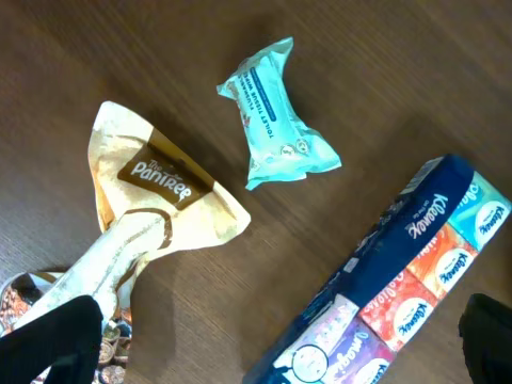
**Question:** Moving the snack pouch at (170, 212) away from the photo's centre by pulling: which side is the puller on, right or left?
**Answer:** Left

**Question:** Which way would a fan aimed from the snack pouch at (170, 212) at the teal packet at (290, 150) push the air, right or left as seen by the camera?
**Answer:** Right

**Question:** Suppose you trimmed away the left half of the picture. Would most of the multicolour tissue pack at (369, 309) remain?
**Answer:** Yes

**Question:** From the camera's view, can you rule out the teal packet at (290, 150) being to the right of the multicolour tissue pack at (369, 309)?
**Answer:** Yes

